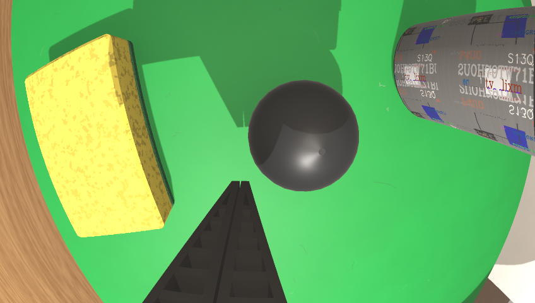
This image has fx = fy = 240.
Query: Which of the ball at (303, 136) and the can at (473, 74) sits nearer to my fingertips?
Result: The ball
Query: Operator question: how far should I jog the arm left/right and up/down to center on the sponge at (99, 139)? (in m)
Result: Left: 0.077 metres and up: 0.025 metres
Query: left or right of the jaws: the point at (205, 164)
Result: Left
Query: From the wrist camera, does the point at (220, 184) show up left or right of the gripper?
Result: Left
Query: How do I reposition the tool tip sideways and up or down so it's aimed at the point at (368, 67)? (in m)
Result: Right: 0.081 metres and up: 0.056 metres
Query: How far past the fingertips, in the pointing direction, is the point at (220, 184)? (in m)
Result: 0.041 metres
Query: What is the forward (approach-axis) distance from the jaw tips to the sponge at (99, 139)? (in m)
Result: 0.008 metres
